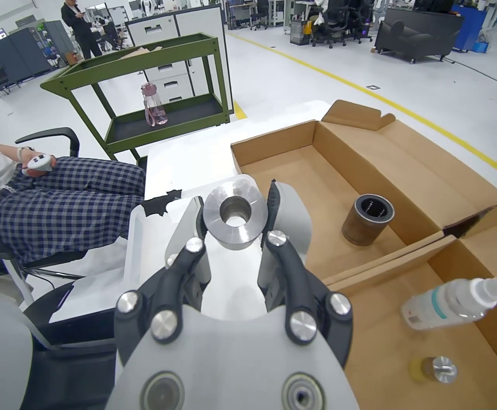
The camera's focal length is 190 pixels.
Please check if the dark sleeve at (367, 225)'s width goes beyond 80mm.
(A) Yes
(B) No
B

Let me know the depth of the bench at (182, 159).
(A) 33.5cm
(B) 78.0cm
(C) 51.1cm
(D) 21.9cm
C

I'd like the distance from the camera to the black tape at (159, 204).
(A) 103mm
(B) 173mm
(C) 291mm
C

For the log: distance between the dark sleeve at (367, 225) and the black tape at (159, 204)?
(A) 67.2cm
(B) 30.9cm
B

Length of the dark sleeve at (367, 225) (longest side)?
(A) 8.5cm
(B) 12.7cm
A

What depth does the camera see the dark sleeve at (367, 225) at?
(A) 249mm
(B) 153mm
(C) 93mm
A

